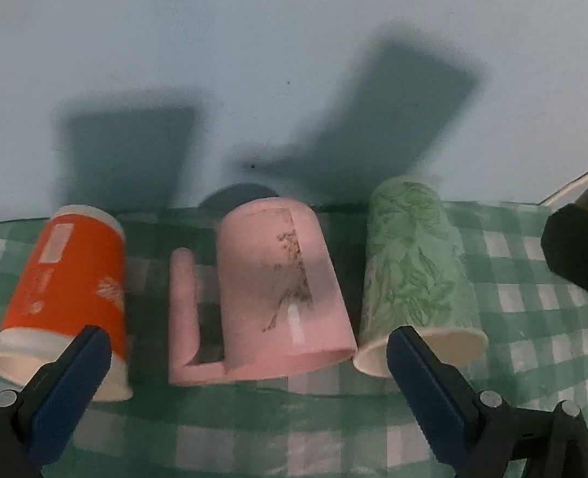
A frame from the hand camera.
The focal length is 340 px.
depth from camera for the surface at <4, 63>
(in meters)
~0.116 meters

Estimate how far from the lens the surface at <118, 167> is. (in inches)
~8.3 inches

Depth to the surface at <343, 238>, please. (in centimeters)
~27.4 centimeters

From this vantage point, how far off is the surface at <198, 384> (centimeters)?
~19.1 centimeters

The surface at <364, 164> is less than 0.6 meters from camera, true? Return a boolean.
True

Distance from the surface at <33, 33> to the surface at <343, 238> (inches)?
~10.3 inches

